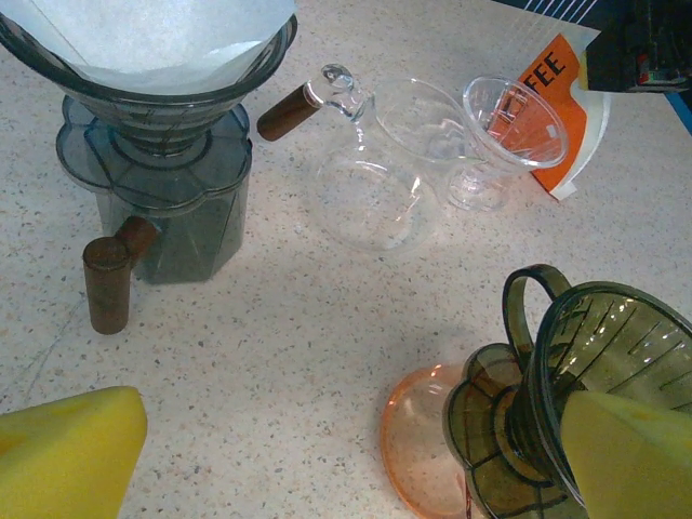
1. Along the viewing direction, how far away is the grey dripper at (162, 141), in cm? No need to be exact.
19 centimeters.
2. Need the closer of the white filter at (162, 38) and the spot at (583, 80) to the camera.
That's the white filter at (162, 38).
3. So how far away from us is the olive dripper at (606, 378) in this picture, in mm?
Looks like 202 millimeters.
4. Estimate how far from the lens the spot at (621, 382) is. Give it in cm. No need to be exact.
Its depth is about 20 centimeters.
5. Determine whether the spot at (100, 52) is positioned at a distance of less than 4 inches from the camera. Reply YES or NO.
NO
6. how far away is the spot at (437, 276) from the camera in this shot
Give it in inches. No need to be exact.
The spot at (437, 276) sits about 14 inches away.
